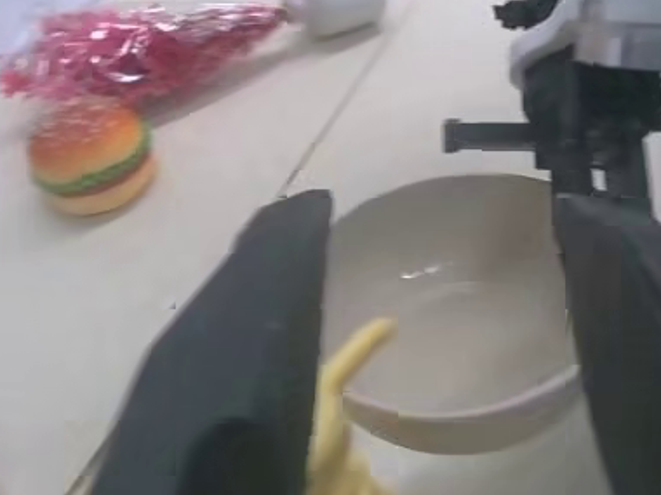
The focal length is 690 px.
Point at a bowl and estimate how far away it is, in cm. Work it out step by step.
Location: (451, 256)
Edges: (423, 182), (465, 453)
Span in pixels = √((465 − 423)² + (453 − 182)²) = 274 px
True span ≈ 10.1 cm
Depth = focal length × true span ÷ span in pixels = 690 × 10.1 ÷ 274 = 25.4 cm
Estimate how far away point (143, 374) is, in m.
0.062
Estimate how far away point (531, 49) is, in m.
0.263
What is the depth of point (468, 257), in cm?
27.8
